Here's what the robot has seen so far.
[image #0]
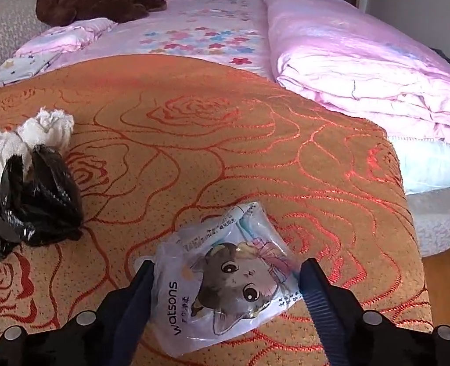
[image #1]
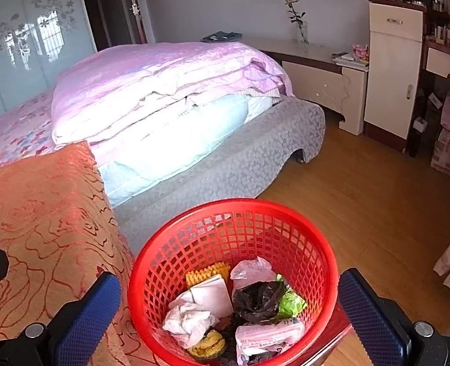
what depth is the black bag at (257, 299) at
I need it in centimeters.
26.7cm
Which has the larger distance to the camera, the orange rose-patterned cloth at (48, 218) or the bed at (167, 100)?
the bed
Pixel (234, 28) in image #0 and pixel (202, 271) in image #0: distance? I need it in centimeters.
105.8cm
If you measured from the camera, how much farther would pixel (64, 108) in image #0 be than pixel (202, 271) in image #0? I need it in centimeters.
13.8cm
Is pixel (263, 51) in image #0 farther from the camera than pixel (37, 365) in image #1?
yes
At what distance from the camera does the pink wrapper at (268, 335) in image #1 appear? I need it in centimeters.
24.0cm
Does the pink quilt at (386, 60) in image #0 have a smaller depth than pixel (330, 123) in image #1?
yes
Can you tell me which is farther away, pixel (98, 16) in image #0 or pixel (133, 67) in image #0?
pixel (98, 16) in image #0
